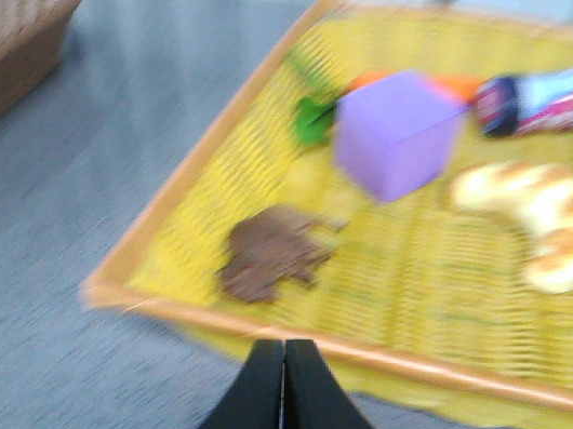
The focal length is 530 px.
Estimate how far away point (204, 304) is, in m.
0.294
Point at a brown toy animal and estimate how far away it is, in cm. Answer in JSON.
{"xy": [271, 245], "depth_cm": 30.4}
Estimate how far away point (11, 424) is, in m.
0.265
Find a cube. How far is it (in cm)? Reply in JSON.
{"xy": [399, 123], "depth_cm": 34.6}
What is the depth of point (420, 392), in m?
0.238
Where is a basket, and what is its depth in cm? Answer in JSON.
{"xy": [423, 319], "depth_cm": 29.8}
